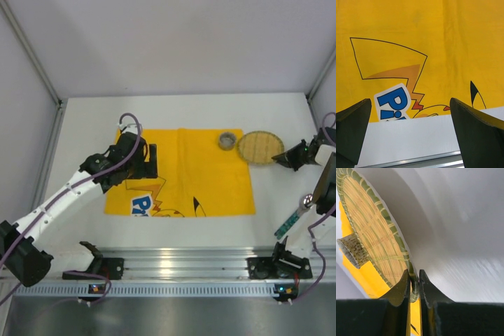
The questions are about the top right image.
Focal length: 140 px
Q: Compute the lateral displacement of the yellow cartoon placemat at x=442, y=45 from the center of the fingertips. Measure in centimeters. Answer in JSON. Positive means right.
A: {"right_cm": 7.3}
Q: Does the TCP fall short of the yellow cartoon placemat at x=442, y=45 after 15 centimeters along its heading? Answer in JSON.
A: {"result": true}
